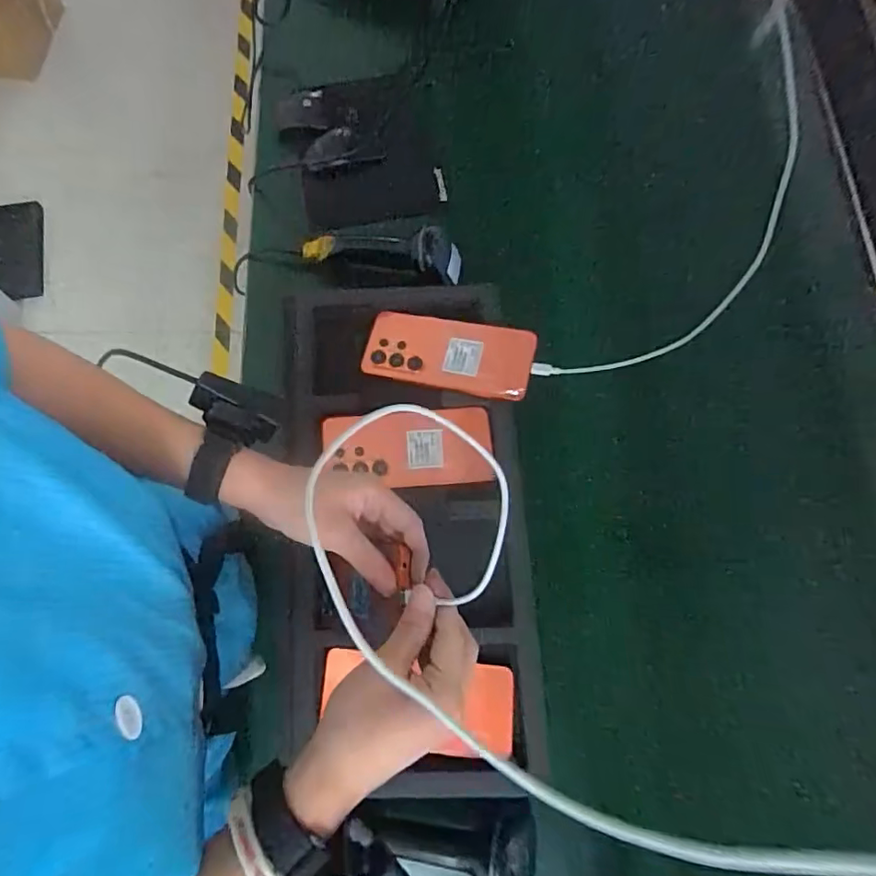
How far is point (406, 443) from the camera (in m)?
0.555
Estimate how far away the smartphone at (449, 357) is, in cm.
57.4
